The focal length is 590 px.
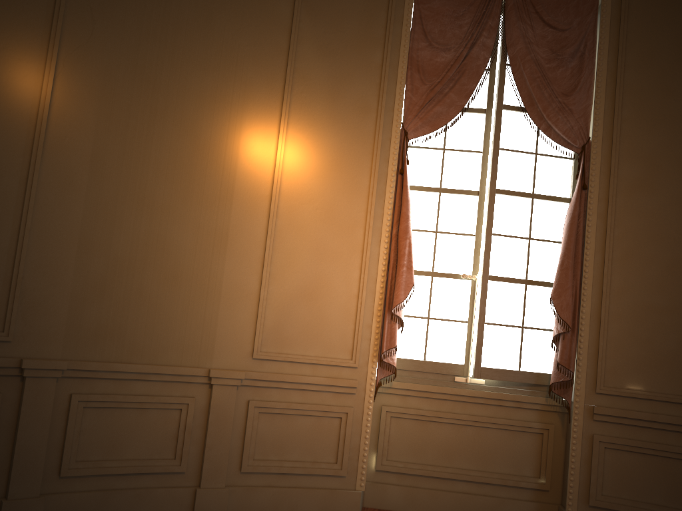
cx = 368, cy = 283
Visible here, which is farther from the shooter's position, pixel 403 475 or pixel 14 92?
pixel 403 475

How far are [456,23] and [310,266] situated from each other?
2.04 metres

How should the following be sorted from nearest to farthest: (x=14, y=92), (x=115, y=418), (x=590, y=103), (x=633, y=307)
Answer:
(x=14, y=92) → (x=115, y=418) → (x=633, y=307) → (x=590, y=103)

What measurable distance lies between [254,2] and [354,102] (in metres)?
0.90

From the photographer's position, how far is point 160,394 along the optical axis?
3516 millimetres

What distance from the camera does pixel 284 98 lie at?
3905 mm

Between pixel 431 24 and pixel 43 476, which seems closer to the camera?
pixel 43 476

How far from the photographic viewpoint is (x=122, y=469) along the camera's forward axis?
3.37 metres

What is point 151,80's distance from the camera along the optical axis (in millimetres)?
3525

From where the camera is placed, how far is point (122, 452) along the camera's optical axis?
340 centimetres

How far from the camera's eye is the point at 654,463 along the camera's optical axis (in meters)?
3.67

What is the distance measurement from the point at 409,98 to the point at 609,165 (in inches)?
56.4

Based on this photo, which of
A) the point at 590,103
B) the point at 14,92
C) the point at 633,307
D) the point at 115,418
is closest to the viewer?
the point at 14,92

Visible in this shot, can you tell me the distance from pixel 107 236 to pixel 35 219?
0.37 metres

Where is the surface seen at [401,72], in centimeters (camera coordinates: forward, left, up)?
(415, -24, 147)

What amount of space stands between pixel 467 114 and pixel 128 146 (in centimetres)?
237

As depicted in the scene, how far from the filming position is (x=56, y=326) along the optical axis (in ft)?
10.5

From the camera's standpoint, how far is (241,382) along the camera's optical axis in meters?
3.71

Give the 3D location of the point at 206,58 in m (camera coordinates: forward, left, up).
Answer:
(3.71, 1.01, 1.41)

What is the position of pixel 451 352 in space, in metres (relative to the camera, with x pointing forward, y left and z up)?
(4.21, -0.59, -0.50)

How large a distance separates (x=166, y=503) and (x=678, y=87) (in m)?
4.15

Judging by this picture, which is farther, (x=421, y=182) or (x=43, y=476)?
(x=421, y=182)

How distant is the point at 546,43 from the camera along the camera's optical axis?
4.17 m
